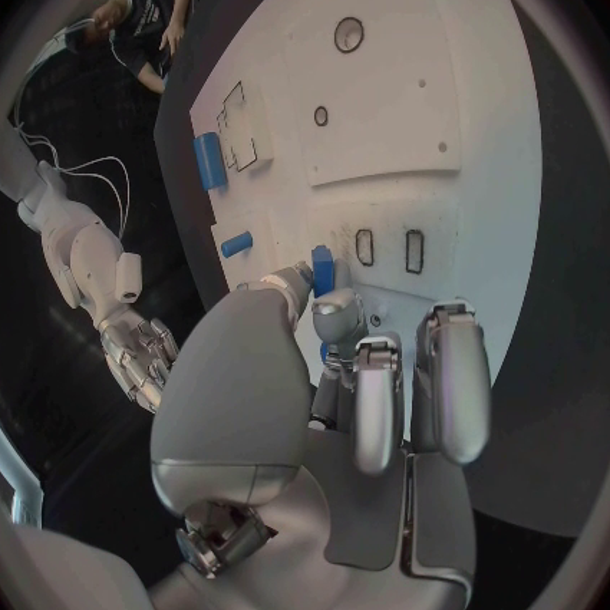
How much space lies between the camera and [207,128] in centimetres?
22.7

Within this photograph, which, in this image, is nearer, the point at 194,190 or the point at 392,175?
the point at 392,175

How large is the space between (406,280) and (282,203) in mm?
138

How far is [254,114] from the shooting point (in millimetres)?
150

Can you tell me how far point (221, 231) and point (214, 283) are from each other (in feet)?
0.698

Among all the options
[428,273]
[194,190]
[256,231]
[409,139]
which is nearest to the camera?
[409,139]

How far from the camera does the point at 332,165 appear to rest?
0.432 ft

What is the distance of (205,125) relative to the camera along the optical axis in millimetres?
226

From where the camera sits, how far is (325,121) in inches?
4.66

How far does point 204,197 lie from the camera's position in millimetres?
329

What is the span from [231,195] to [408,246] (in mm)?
242

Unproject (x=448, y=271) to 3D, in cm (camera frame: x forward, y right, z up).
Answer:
(10.4, 9.3, 1.8)

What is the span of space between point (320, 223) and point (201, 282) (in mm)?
534

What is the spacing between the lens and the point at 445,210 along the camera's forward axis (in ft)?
0.305

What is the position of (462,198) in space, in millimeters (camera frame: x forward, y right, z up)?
(86, 95, 52)

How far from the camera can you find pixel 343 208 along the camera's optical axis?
5.58 inches

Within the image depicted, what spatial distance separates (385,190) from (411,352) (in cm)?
10.7

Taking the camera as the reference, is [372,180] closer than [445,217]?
No

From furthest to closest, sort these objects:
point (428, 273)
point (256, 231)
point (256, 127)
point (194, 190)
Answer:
point (194, 190)
point (256, 231)
point (256, 127)
point (428, 273)

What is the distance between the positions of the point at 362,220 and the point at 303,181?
0.066 meters

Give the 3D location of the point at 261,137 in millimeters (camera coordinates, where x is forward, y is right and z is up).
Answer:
(161, -42, 133)

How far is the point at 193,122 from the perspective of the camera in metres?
0.246

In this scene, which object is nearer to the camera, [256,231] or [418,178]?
[418,178]
